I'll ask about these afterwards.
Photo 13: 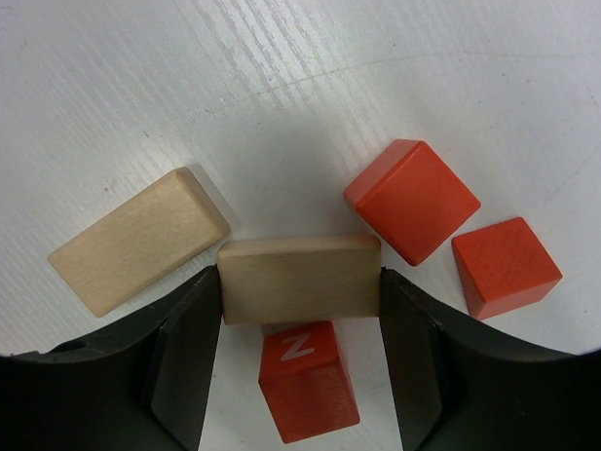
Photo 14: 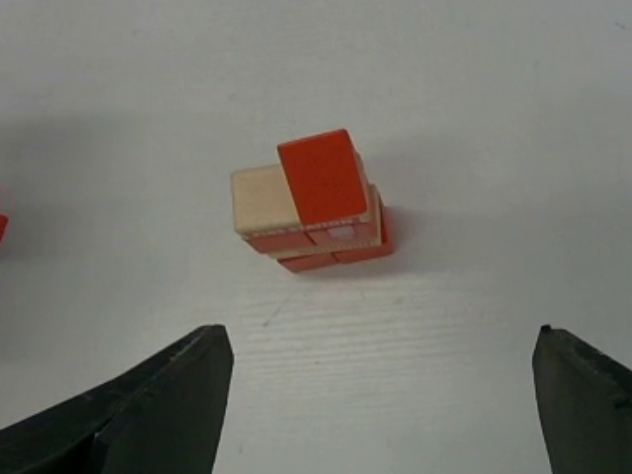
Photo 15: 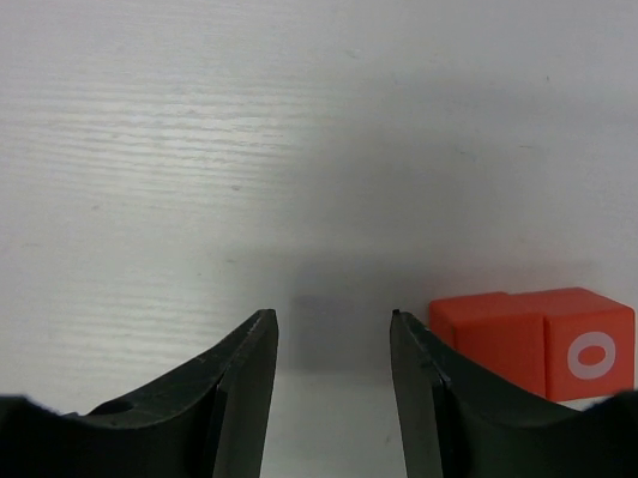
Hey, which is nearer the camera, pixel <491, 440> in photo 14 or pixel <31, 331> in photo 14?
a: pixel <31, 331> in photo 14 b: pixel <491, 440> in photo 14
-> b
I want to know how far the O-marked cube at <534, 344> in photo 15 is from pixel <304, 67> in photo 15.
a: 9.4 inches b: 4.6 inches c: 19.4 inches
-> b
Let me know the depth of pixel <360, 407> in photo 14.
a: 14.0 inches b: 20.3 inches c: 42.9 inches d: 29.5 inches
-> a
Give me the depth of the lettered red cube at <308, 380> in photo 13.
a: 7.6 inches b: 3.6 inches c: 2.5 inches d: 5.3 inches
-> d
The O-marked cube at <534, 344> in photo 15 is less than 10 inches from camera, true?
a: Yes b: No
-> a
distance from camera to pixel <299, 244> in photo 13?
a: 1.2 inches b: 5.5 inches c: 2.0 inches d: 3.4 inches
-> b
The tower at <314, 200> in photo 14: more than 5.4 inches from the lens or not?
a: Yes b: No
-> a
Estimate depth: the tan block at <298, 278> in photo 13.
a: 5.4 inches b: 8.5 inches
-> a
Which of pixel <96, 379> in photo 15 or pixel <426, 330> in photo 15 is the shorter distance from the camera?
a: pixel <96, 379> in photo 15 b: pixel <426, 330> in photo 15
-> b
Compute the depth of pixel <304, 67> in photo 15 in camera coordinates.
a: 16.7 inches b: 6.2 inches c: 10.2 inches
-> b
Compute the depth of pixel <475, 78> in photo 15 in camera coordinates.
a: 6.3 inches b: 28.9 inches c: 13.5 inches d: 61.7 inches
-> a
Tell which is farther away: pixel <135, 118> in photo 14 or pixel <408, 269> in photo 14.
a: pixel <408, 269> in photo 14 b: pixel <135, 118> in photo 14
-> b
